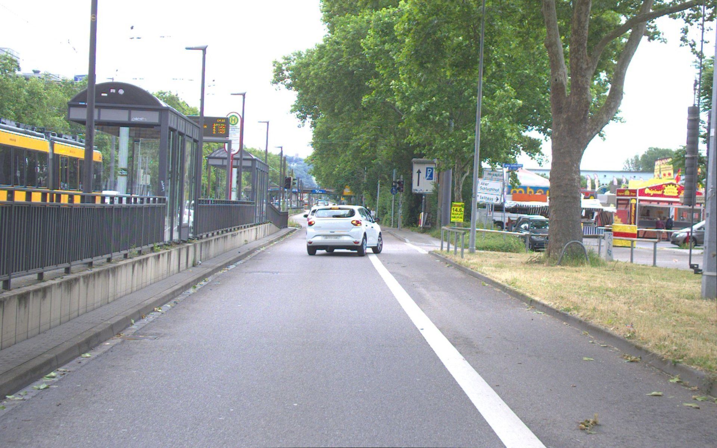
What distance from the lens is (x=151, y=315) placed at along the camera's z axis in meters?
16.5

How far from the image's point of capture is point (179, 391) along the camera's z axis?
1030 cm

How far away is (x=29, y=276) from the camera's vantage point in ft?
40.7

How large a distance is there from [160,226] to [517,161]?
122 ft

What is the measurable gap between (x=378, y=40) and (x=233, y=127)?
24701 mm

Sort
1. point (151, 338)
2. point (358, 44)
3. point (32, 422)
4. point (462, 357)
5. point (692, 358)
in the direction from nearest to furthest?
point (32, 422) → point (692, 358) → point (462, 357) → point (151, 338) → point (358, 44)

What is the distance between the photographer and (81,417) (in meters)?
8.86

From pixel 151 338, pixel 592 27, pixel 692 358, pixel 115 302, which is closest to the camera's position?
pixel 692 358

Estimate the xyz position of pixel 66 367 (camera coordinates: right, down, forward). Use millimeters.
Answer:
(-2594, 1319, 11470)

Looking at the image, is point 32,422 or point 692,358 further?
point 692,358

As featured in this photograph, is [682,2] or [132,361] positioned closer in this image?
[132,361]

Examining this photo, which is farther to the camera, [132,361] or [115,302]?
[115,302]

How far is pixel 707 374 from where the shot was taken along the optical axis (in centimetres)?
1098

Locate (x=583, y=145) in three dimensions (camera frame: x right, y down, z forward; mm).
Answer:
(5996, -1950, 33693)

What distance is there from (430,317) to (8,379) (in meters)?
8.37

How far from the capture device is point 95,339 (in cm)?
1288

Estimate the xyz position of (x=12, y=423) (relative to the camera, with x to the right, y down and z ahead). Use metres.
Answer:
(-2.31, 1.36, 8.59)

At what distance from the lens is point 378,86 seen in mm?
71539

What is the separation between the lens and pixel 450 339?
14.5m

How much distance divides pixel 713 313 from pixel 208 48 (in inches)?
664

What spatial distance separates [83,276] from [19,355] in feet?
12.9

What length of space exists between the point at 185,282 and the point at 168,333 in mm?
7036

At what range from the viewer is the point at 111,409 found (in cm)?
931
